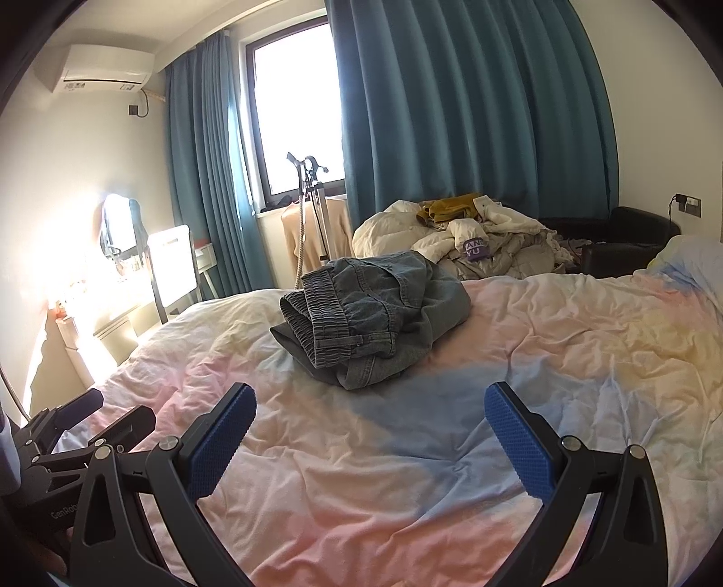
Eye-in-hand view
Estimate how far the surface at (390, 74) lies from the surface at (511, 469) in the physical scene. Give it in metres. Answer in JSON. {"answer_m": 1.68}
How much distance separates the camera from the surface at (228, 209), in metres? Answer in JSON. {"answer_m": 1.55}
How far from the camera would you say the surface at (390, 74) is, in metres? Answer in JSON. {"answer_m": 1.12}
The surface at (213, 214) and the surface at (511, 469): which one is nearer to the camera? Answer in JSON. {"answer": "surface at (511, 469)"}
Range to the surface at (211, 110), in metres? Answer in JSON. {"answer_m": 1.29}
